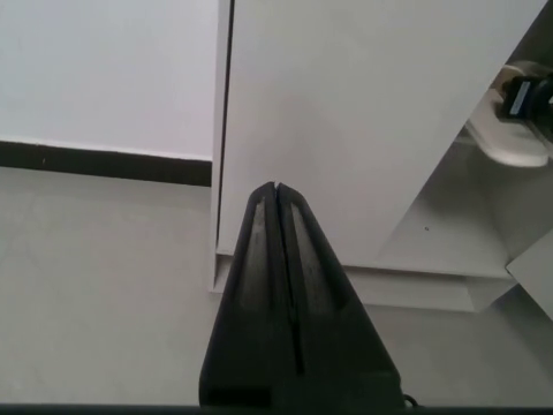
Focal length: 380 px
In camera coordinates, the floor located at column 51, row 287 has a depth of 0.645 m.
The camera is separated from point column 100, row 151 by 0.758 m.
The range from the camera to point column 19, row 309 is 0.612 m.
Measured from the camera, the closer of point column 15, row 36 and point column 437, row 100 is point column 437, row 100.
In camera coordinates, point column 399, row 337 has a depth of 0.718 m.
Point column 501, row 188 lies at roughly 0.729 m from the camera.
From the viewpoint of this photo, point column 173, row 314 is 0.659 m away.
The real-world distance between point column 399, row 337 and the floor located at column 51, row 287 is approximately 0.650 m.
